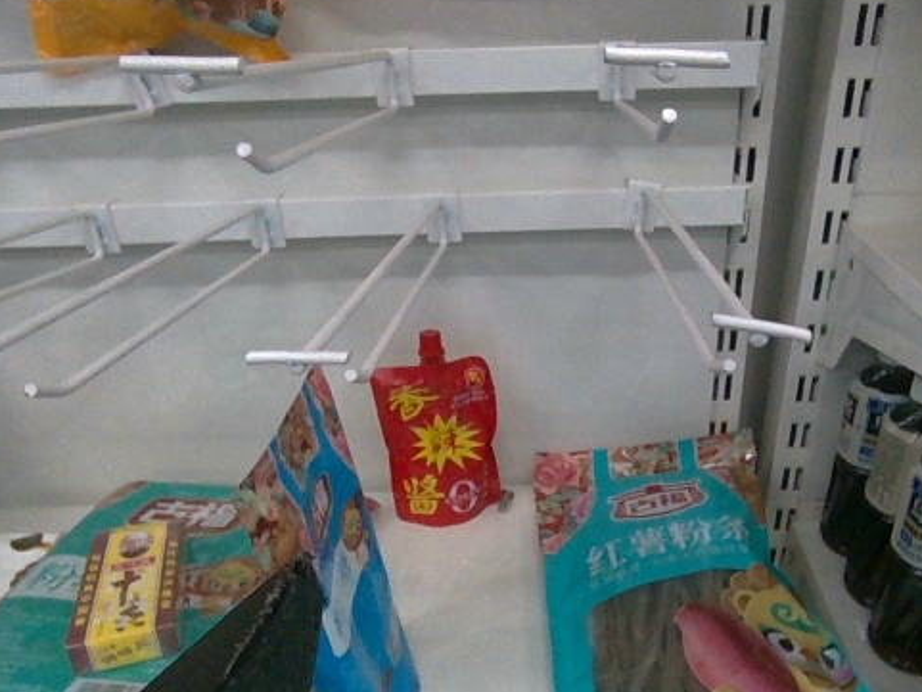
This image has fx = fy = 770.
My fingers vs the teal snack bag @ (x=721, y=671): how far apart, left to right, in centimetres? It comes to 9.0cm right.
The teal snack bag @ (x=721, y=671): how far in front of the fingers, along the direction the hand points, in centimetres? 24.8cm.
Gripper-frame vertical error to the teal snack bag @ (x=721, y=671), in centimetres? The gripper should go 29.8cm down.
